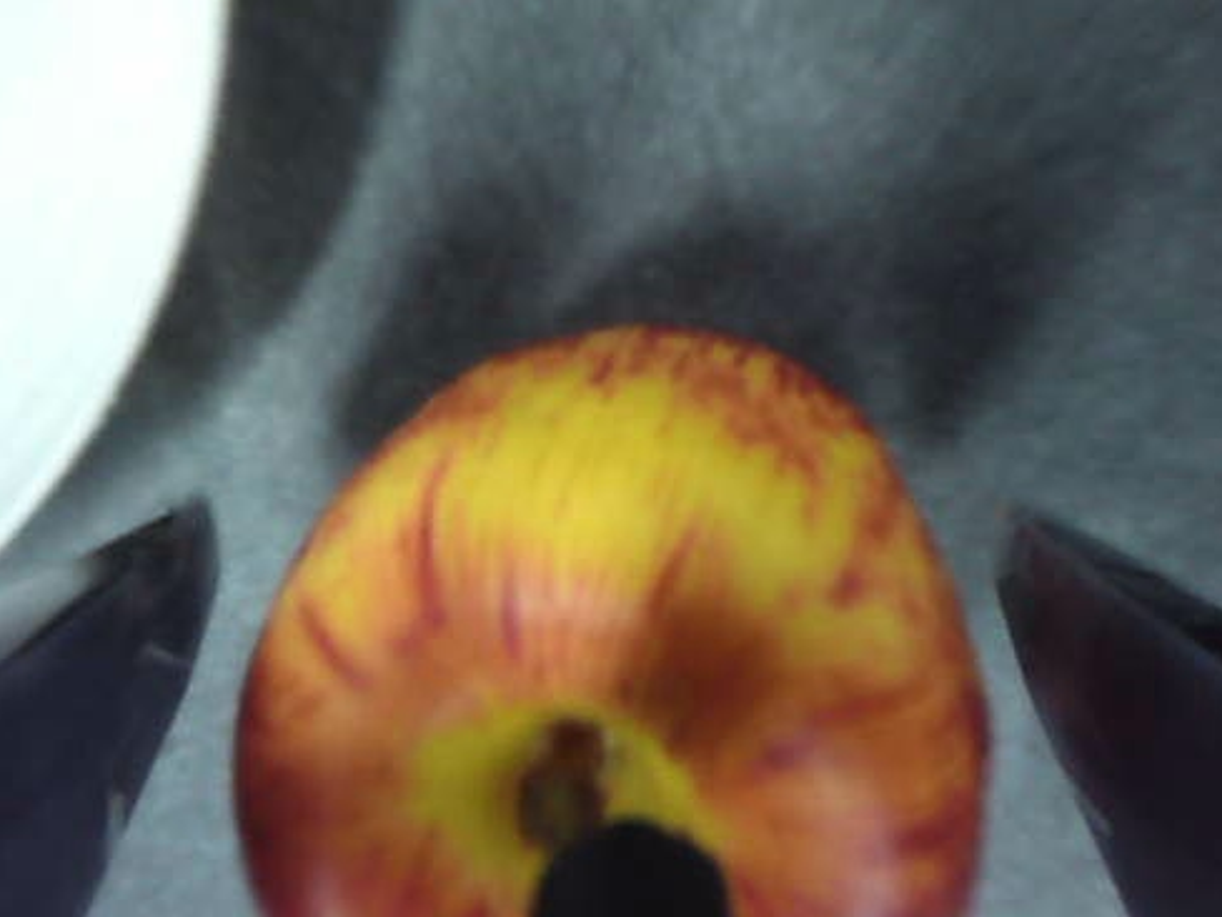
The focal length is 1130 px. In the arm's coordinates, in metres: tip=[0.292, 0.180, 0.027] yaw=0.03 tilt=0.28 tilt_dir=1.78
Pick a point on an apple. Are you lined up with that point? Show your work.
Apple: at (607, 617)
Where the gripper would land: (612, 532)
Error right in the picture: about 0.001 m
Error up in the picture: about 0.006 m, after correcting for the viewing angle (in raw pixels, the point is below the landing spot)
Picture right, in the arm's axes = (cos(yaw), sin(yaw)) = (cos(0.03), sin(0.03)) = (1.000, 0.030)
Picture up, in the arm's axes = (-sin(yaw), cos(yaw)) = (-0.030, 1.000)
Move = error right * picture right + error up * picture up = 0.001 * (1.000, 0.030) + 0.006 * (-0.030, 1.000) = (0.001, 0.006) m
Target = tip + move = (0.292, 0.180) + (0.001, 0.006) = (0.293, 0.186) m
Length of the move = sqrt(0.001^2 + 0.006^2) = 0.006 m
Lined up (within 0.02 m)? 0.006 < 0.02, so yes
